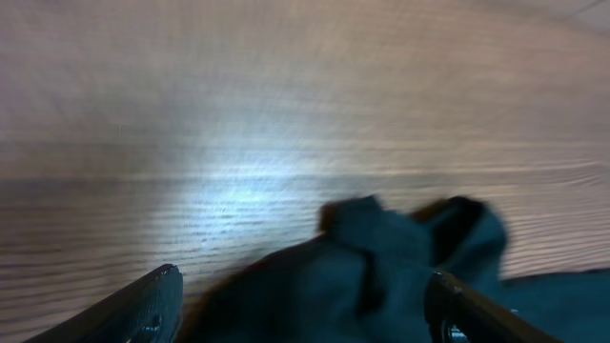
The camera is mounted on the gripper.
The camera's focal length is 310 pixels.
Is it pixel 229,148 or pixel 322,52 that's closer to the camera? pixel 229,148
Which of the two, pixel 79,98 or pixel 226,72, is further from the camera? pixel 226,72
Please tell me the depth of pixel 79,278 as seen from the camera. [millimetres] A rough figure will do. 142
